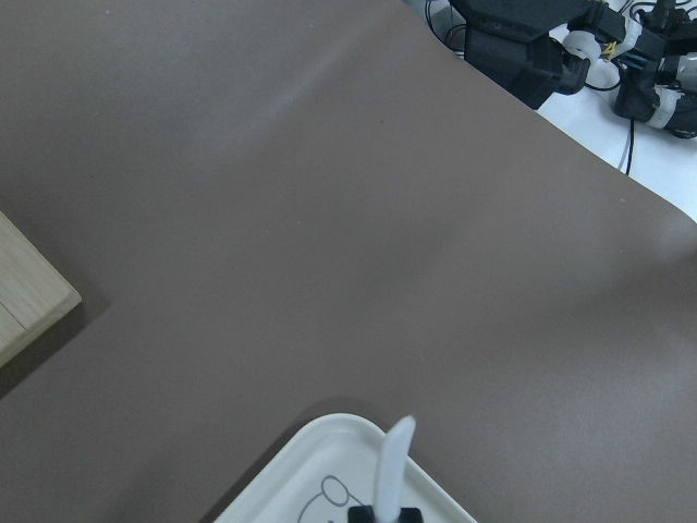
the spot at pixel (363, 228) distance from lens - 35.7cm
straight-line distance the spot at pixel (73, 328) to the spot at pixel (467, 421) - 24.8cm
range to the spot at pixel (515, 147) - 40.0cm
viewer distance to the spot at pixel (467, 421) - 31.5cm
